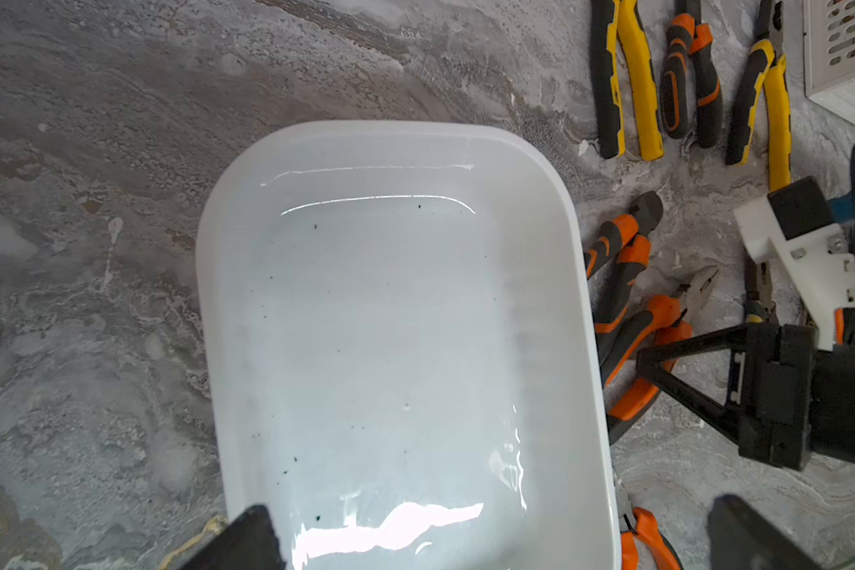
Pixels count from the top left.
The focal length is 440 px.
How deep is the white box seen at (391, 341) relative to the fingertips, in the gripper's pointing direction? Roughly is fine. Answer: about 0.13 meters
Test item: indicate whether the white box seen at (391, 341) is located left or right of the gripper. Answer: left
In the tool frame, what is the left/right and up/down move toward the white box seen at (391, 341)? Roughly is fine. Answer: left by 0.05 meters, then down by 0.05 meters
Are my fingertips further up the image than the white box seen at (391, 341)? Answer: no
